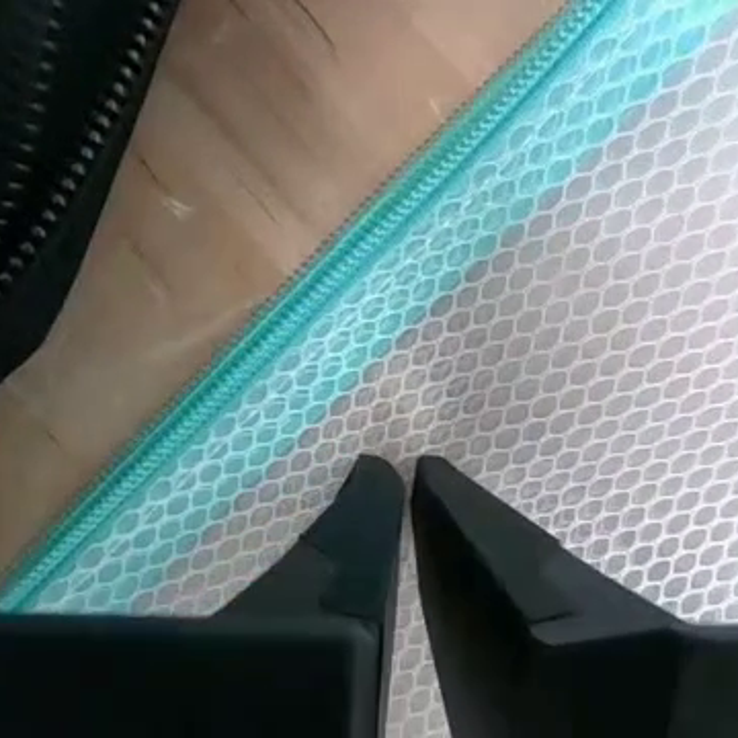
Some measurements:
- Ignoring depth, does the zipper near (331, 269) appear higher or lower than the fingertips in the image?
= higher
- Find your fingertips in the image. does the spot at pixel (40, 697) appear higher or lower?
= lower
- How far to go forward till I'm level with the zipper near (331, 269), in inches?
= 0.3
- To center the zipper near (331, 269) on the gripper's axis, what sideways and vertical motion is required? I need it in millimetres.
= 13 left, 35 up
